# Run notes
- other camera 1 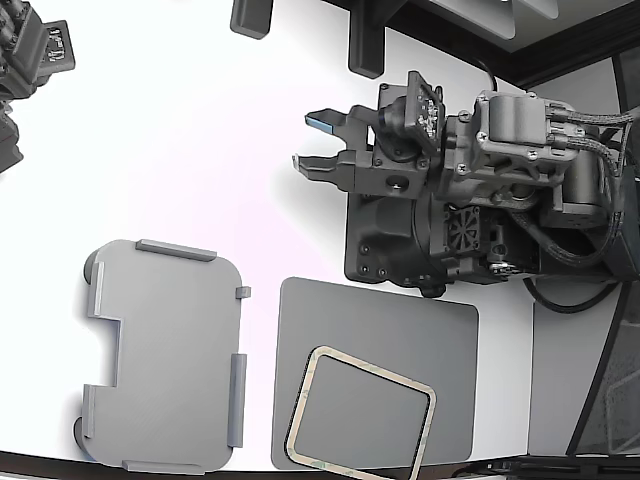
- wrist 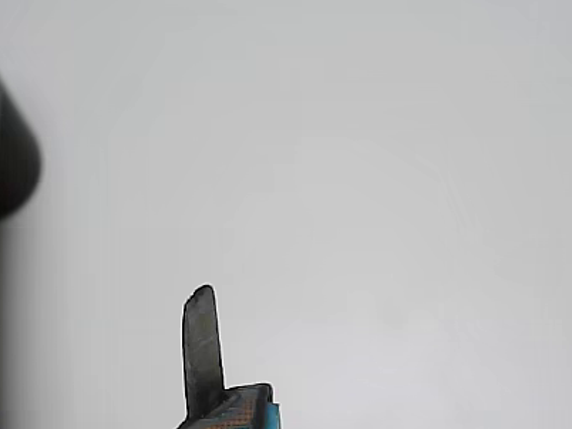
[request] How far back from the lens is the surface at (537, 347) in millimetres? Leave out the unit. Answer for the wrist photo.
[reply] 288
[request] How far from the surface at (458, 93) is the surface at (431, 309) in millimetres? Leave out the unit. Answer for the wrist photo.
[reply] 79
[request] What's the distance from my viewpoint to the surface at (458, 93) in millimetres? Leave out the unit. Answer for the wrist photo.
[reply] 330
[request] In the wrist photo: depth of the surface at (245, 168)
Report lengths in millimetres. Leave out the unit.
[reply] 325
